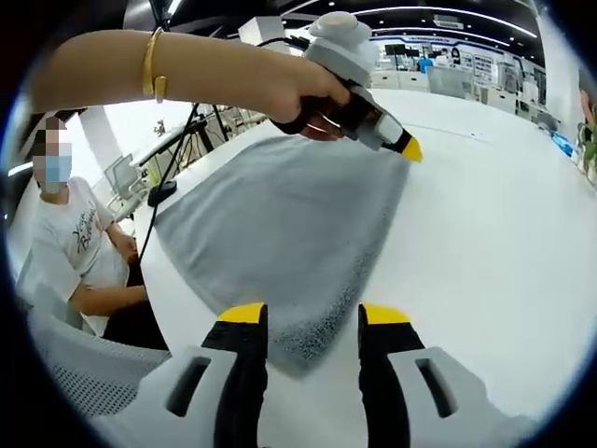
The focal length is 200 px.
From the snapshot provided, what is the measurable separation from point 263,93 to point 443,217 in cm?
21.1

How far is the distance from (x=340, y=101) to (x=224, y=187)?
0.263 m

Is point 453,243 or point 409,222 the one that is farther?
point 409,222

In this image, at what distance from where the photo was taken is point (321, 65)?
0.143m

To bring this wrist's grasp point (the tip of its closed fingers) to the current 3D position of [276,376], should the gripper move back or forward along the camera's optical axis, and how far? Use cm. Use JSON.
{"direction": "back", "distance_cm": 1.9}

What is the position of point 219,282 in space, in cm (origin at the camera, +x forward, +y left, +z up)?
(18.4, 9.2, -6.6)

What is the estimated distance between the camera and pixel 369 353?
0.219 ft

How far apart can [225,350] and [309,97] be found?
19.4 cm

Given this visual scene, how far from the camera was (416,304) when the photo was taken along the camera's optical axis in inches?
4.93

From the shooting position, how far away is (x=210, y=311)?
0.160 meters

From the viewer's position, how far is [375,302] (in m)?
0.137

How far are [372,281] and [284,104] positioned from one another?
0.534 ft

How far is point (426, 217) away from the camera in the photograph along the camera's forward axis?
0.604ft

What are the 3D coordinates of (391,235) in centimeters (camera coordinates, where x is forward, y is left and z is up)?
(18.0, -8.1, -1.6)

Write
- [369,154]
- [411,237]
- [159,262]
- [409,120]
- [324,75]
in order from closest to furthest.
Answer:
[324,75]
[411,237]
[159,262]
[369,154]
[409,120]

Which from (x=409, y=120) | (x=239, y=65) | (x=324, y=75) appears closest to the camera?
(x=239, y=65)

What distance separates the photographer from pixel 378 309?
95 mm

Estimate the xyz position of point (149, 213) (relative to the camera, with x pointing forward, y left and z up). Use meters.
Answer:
(0.371, 0.391, 0.015)

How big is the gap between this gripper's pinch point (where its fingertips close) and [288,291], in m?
0.045

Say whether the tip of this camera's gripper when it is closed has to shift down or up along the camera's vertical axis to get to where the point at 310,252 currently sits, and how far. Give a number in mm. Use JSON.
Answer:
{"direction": "up", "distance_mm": 23}

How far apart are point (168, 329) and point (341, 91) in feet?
0.994

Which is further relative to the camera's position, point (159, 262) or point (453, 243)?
point (159, 262)

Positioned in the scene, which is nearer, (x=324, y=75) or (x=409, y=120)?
(x=324, y=75)

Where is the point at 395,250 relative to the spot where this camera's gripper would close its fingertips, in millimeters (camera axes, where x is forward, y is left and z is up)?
(39, -68, 27)

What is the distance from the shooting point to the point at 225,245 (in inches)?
8.78

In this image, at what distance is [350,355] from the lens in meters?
0.112

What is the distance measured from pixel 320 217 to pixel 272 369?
161 millimetres
